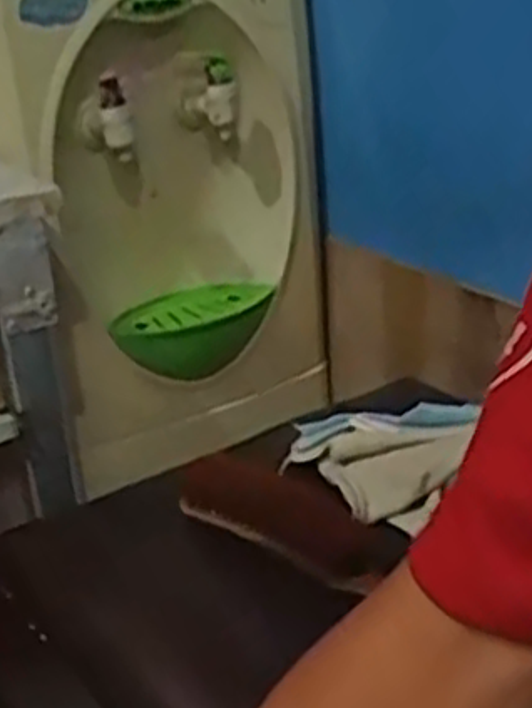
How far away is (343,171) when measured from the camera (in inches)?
42.00

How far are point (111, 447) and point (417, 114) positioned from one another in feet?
1.460

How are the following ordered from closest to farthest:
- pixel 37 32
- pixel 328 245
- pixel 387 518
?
1. pixel 387 518
2. pixel 37 32
3. pixel 328 245

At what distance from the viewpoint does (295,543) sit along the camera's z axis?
2.149ft

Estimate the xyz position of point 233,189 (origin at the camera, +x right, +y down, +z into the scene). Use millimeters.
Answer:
(-31, -151, 1040)

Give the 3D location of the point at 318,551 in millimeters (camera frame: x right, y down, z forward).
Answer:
(32, 121, 647)

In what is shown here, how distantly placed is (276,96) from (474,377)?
12.21 inches

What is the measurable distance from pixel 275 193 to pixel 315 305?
0.116 meters

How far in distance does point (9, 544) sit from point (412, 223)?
22.41 inches

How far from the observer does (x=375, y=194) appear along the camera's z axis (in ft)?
3.575

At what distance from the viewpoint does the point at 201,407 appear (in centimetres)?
103.6

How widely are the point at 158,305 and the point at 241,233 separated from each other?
0.348 ft

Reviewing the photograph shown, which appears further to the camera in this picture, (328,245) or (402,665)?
(328,245)

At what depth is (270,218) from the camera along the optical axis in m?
1.056

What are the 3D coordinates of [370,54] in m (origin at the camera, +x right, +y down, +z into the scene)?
(0.098, -0.278, 1.065)

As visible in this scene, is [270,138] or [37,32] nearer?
[37,32]

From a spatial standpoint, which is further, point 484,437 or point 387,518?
point 387,518

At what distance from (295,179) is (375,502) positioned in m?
0.443

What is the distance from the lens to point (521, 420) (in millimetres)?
320

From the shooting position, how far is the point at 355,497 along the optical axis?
69.8 centimetres

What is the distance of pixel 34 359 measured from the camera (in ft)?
2.583

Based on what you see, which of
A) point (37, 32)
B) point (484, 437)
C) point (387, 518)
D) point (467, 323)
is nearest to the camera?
point (484, 437)

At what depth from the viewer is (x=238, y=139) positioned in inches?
40.28
